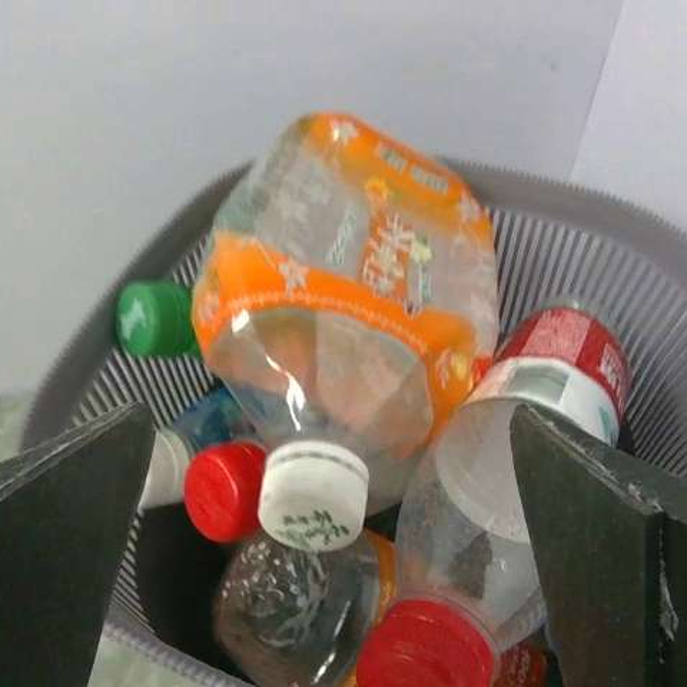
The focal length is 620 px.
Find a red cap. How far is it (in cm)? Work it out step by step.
Location: (225, 473)
Opposite edges: (219, 541), (227, 444)
Size in pixels = sqrt((227 - 219)^2 + (541 - 444)^2) = 97 px
Real size: about 3.2 cm
Distance = focal length * real size / size in pixels = 620 * 3.2 / 97 = 20.5 cm
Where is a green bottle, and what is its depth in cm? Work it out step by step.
Location: (153, 325)
Opposite edges: (154, 282), (158, 355)
Size in pixels = sqrt((158 - 154)^2 + (355 - 282)^2) = 73 px
Real size: about 2.9 cm
Distance = focal length * real size / size in pixels = 620 * 2.9 / 73 = 24.6 cm
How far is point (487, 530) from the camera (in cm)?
20.0
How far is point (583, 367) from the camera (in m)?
0.25
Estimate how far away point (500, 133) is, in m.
0.44
